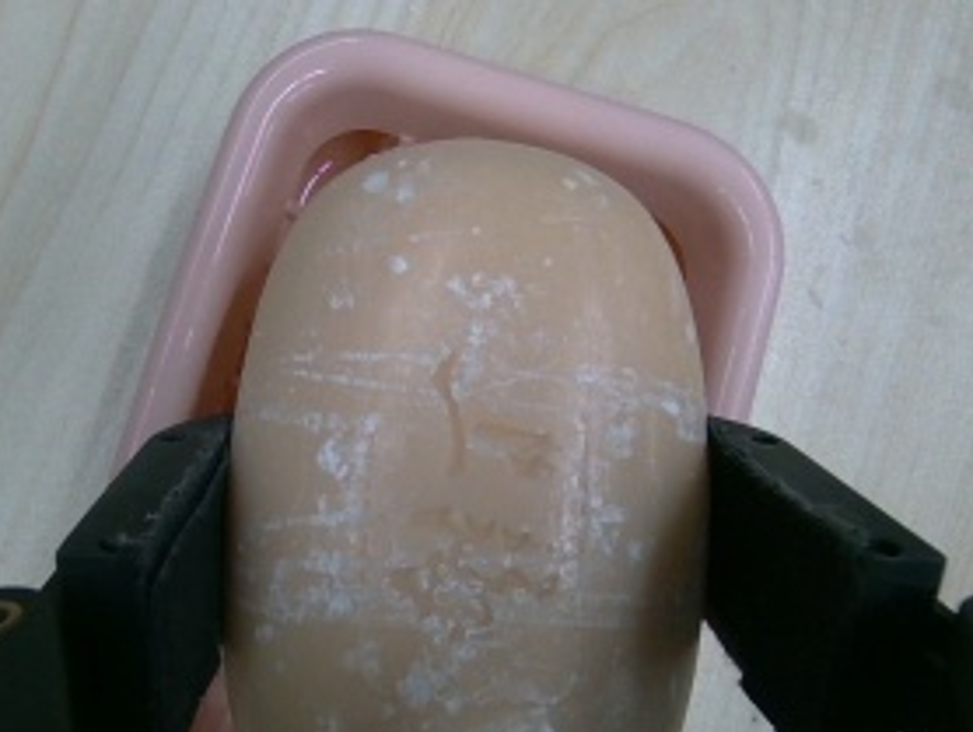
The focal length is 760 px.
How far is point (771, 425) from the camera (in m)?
0.142
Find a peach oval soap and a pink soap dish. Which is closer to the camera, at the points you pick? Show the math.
Peach oval soap: at (470, 432), depth ≈ 7.6 cm
Pink soap dish: at (362, 92), depth ≈ 11.5 cm
Depths: 7.6 < 11.5
Answer: peach oval soap
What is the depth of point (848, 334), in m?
0.144
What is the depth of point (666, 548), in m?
0.080
